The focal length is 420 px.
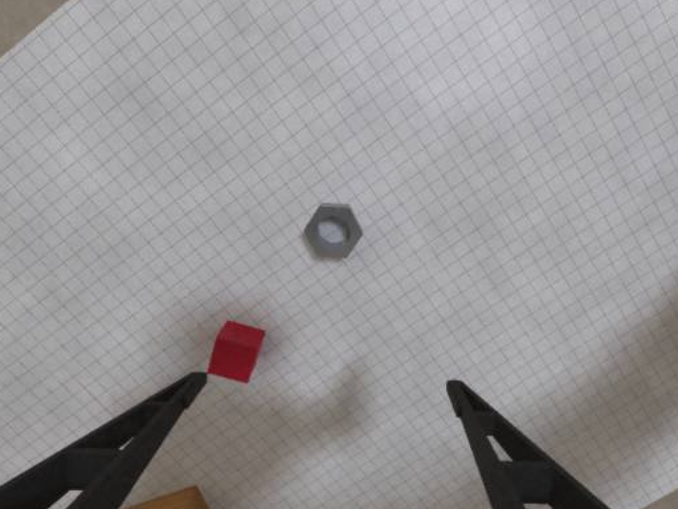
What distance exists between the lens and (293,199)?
272 millimetres

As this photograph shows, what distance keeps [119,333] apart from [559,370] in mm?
315

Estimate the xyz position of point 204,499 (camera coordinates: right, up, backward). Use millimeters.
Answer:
(-103, -189, -334)

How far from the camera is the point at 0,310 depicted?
0.30 m

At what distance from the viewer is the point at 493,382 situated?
30.3cm

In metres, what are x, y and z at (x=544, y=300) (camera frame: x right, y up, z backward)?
(0.145, -0.032, -0.286)

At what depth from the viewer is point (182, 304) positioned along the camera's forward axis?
0.29 m

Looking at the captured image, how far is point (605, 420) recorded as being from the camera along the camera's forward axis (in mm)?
309

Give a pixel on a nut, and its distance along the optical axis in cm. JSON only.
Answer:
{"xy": [327, 245], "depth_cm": 26.7}

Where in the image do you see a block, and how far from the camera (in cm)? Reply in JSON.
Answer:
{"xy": [236, 351], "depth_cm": 27.1}

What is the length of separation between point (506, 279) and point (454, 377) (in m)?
0.08

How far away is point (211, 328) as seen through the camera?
0.973ft

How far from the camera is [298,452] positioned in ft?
1.05

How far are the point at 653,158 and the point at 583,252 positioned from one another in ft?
0.24

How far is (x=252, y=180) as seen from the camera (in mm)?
270
